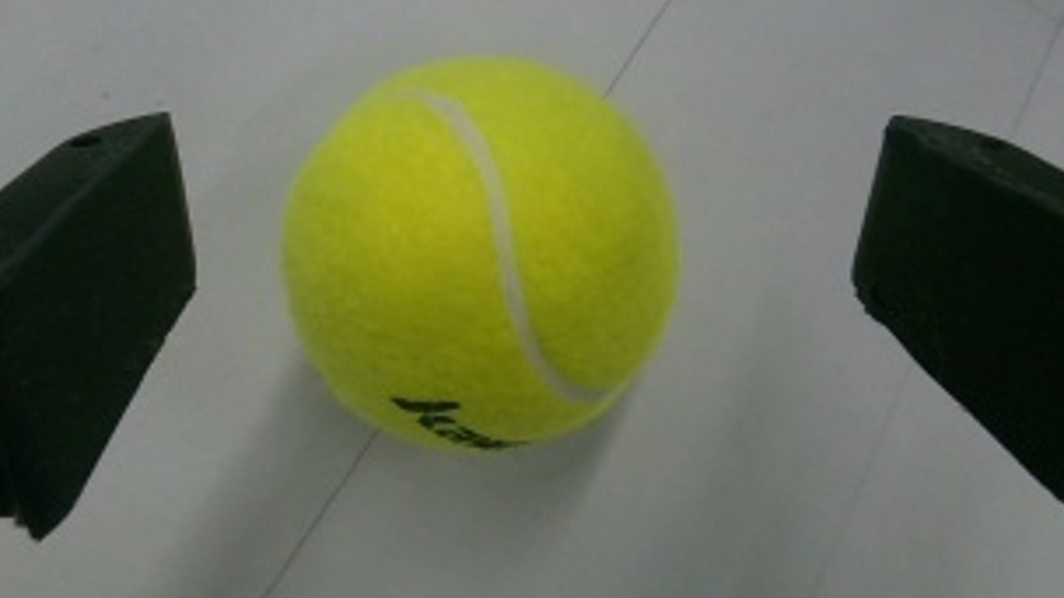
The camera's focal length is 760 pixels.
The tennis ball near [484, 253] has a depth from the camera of 4.0 in.
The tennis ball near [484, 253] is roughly 2.4 in across.
